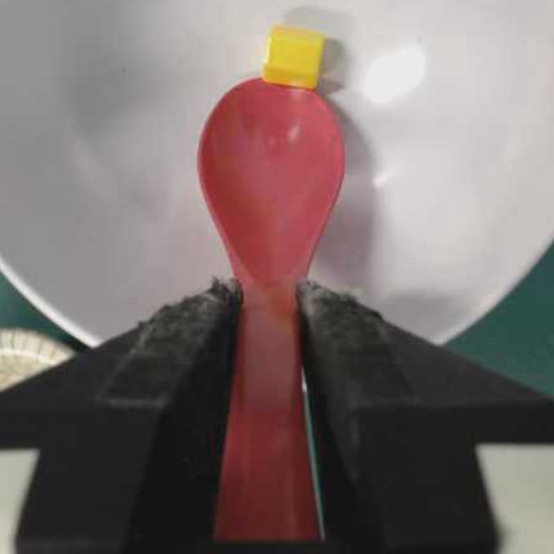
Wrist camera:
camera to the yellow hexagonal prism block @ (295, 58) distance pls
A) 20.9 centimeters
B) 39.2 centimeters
A) 20.9 centimeters

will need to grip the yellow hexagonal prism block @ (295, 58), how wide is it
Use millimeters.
14 millimeters.

